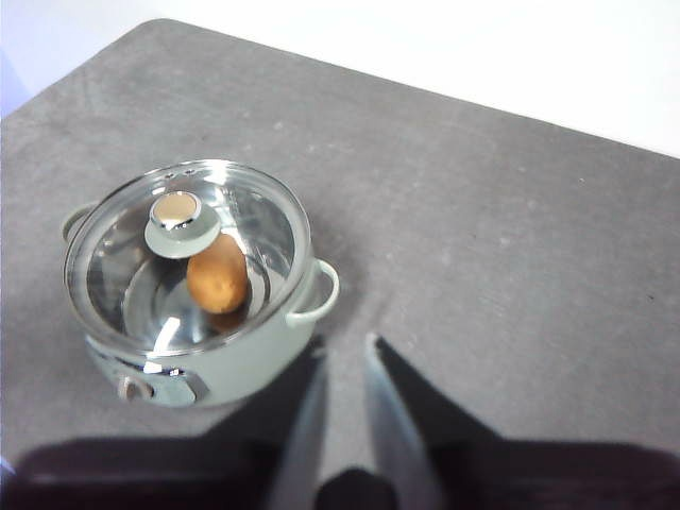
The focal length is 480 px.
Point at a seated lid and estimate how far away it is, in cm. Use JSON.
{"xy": [185, 250], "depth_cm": 43.9}
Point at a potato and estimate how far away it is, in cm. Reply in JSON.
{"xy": [218, 274], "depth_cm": 49.7}
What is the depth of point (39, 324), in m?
0.576
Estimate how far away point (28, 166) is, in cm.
74.3
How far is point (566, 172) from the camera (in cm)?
72.8
